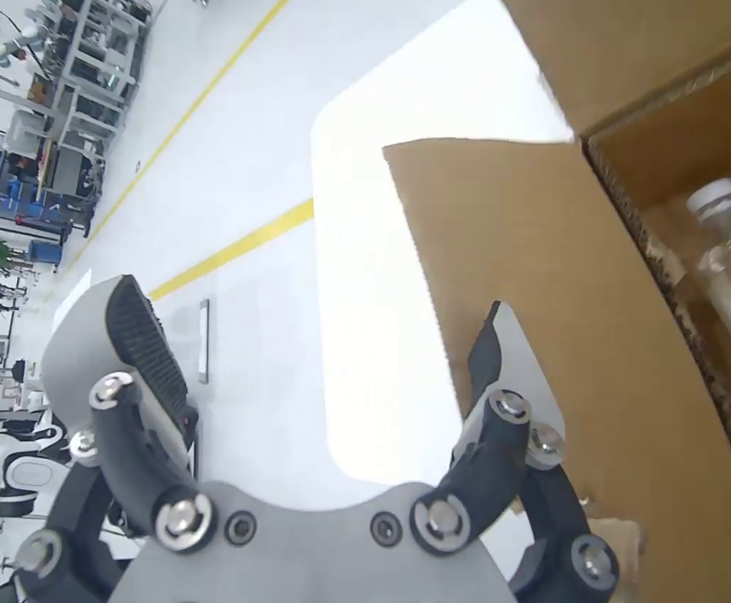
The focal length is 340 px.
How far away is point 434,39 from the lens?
0.461 metres

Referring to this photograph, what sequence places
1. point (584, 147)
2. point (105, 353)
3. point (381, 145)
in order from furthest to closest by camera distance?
point (381, 145) → point (584, 147) → point (105, 353)

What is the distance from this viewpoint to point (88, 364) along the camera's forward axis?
76mm

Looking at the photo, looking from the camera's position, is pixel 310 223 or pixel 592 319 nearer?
pixel 592 319

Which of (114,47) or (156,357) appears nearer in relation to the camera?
(156,357)

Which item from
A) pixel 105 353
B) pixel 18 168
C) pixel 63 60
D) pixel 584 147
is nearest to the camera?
pixel 105 353

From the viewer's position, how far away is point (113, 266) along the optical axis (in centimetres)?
314.8

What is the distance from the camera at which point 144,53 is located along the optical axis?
11.801 ft

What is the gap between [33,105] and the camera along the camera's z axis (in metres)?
3.478

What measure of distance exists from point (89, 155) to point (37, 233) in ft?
5.623

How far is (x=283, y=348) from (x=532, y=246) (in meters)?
1.401

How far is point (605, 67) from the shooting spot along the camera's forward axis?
17.9 centimetres

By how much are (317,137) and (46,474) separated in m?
1.755

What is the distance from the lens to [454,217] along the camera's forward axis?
0.502ft

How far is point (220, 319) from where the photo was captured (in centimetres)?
180.5

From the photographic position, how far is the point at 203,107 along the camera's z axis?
2.315 metres

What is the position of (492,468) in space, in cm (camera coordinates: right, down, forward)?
(2.6, 3.4, 7.5)

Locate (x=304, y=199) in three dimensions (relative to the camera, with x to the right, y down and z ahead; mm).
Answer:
(-274, -464, 1523)

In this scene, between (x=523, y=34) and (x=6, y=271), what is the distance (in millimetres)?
7281

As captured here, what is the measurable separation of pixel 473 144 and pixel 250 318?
5.253 feet

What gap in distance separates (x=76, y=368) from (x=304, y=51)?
81.61 inches

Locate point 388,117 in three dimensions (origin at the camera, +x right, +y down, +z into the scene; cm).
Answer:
(3.4, -26.9, 49.6)
